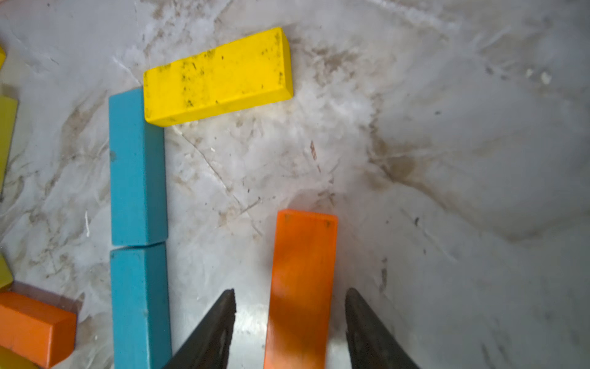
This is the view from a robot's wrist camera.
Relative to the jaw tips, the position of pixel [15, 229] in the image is higher.
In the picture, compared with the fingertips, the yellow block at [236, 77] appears higher.
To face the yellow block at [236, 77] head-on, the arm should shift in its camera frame up.
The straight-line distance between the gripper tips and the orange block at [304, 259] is 0.019 m.
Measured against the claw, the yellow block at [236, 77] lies left.
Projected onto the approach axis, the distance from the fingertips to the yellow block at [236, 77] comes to 0.055 m.
